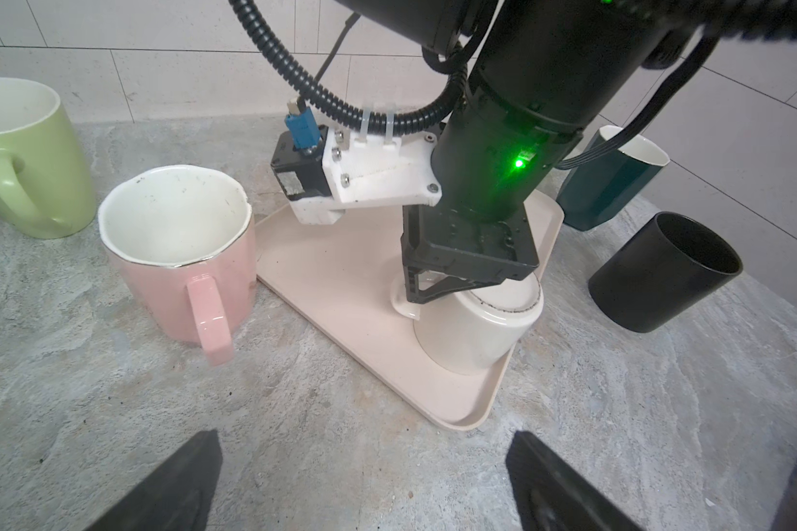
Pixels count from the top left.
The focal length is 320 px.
Reading the image from right to left, which do you come to first, the black cylindrical cup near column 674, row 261 or the pink ceramic mug near column 177, row 216? Answer: the black cylindrical cup
Sweeping your gaze from the left side of the picture, which of the pink ceramic mug near column 177, row 216 or the black cylindrical cup would you notice later? Answer: the black cylindrical cup
Treating the image as a 2D array with row 0 at the bottom, is the pink ceramic mug near column 177, row 216 in a higher-numbered row than the cream ceramic mug near column 471, row 325? Answer: yes
